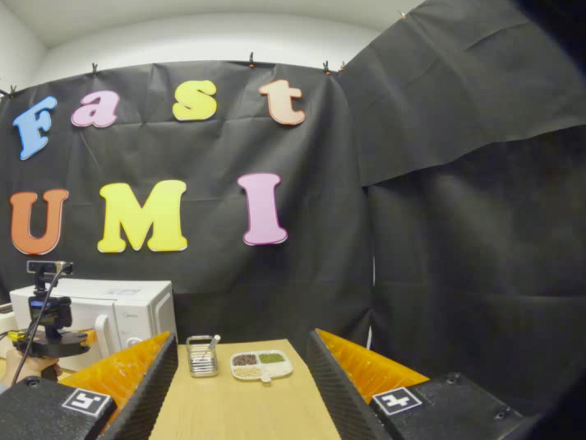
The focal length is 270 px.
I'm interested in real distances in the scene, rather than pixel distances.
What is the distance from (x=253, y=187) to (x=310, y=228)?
0.922 feet

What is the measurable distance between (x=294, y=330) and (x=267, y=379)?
0.45m

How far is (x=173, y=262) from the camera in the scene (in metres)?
0.85

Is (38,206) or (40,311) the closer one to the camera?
(40,311)

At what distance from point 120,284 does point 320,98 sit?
1199 millimetres

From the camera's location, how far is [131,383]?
0.239 feet

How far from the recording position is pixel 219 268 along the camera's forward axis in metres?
0.89

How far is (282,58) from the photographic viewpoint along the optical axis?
116.6 centimetres

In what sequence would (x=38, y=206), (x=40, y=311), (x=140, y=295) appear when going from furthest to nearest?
(x=38, y=206) > (x=140, y=295) > (x=40, y=311)

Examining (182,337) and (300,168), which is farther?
(300,168)

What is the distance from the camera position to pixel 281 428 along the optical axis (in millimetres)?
339

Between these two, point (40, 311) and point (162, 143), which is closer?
point (40, 311)

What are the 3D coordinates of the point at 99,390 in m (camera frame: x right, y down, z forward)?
(-0.069, 0.076, 0.060)

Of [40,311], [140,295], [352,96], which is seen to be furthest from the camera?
[352,96]

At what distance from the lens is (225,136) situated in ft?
3.25

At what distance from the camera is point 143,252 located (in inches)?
32.52

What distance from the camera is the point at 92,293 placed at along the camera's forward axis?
498 mm

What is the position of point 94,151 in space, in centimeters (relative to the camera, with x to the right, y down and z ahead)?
(-77.4, -33.5, 80.9)

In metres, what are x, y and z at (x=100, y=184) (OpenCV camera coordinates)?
(-0.725, -0.169, 0.807)

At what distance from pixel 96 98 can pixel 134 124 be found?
0.29 m

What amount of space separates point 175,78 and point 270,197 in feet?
2.51

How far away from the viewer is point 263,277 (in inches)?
37.24

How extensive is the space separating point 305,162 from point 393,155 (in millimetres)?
354
